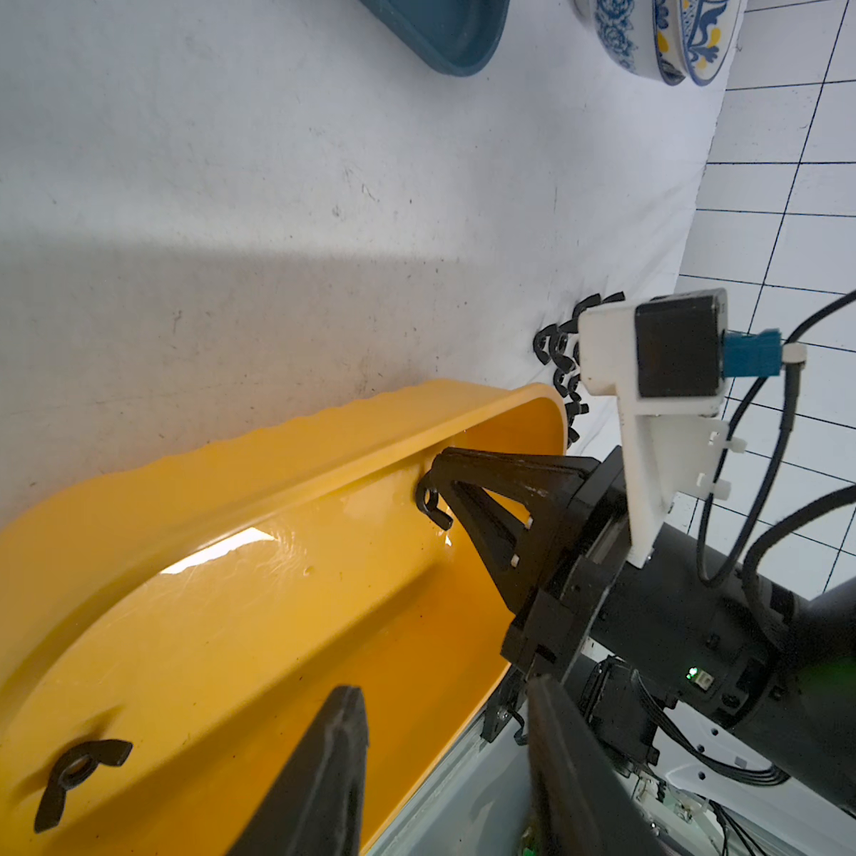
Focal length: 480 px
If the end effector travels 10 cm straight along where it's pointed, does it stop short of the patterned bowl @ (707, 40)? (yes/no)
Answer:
Yes.
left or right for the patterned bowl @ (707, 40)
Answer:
right
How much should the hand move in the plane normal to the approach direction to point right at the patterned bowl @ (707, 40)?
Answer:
Right by 14.9 cm / up by 14.5 cm.
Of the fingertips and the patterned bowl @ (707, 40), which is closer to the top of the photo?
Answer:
The patterned bowl @ (707, 40).
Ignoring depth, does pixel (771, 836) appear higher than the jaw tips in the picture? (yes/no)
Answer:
No.
